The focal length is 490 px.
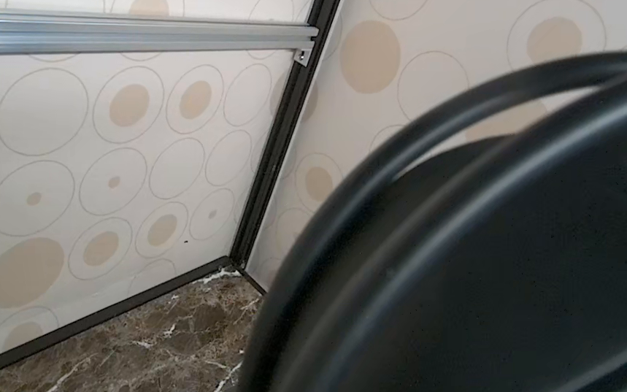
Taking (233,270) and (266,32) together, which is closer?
(266,32)

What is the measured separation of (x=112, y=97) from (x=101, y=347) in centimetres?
33.9

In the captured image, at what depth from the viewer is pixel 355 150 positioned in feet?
2.685

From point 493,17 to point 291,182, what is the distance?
41.8 centimetres

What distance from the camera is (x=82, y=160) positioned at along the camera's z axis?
58.3 centimetres

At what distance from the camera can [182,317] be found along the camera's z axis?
782mm

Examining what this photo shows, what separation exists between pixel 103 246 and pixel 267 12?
1.328 feet

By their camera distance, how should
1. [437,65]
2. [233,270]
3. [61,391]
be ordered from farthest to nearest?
[233,270]
[437,65]
[61,391]

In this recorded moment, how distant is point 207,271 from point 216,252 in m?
0.044

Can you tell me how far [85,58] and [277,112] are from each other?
394 millimetres

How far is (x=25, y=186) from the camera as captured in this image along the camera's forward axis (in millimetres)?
540

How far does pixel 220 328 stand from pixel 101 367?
0.643ft

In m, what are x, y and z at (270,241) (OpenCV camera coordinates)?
(-0.091, 0.082, 0.965)

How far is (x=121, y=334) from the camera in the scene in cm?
71.3

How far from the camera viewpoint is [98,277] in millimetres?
726

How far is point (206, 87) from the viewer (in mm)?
691

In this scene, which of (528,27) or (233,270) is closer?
(528,27)

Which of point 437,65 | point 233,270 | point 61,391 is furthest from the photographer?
point 233,270

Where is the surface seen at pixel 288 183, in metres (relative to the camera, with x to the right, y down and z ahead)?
(-0.052, -0.023, 0.911)

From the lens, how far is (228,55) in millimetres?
688

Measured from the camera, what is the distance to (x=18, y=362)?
61.3 centimetres

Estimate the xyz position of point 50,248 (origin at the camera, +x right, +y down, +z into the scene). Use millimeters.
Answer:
(-354, 66, 620)
